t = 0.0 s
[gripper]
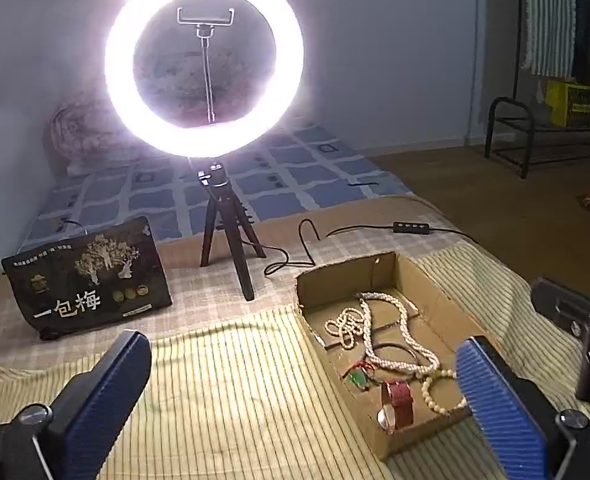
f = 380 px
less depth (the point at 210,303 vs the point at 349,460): The point at 349,460.
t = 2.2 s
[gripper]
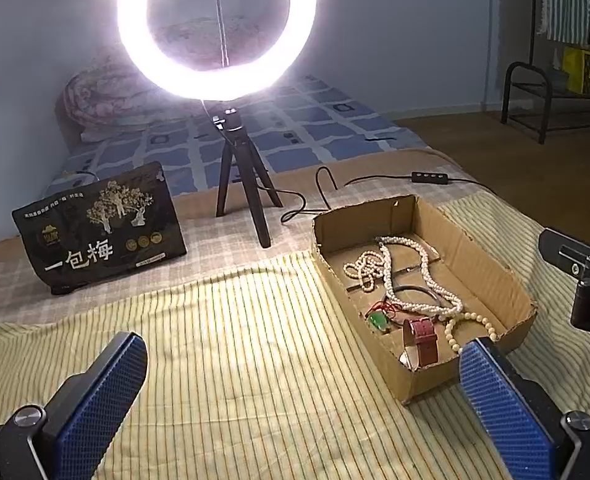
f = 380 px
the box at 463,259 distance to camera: 447 mm.
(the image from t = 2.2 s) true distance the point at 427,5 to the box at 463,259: 1842 mm.
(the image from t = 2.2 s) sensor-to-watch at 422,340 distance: 319 mm.
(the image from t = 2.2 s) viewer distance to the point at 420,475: 269 mm.
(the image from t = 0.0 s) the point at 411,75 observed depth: 1907 mm.
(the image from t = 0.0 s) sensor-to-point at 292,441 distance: 361 mm.
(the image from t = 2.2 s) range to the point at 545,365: 329 mm.
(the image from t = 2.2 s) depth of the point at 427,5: 1675 mm.
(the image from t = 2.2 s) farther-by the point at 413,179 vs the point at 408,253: 182 mm.
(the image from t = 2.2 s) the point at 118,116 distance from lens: 1120 mm.
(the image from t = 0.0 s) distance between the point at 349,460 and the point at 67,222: 881 mm.
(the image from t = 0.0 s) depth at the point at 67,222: 870 mm.
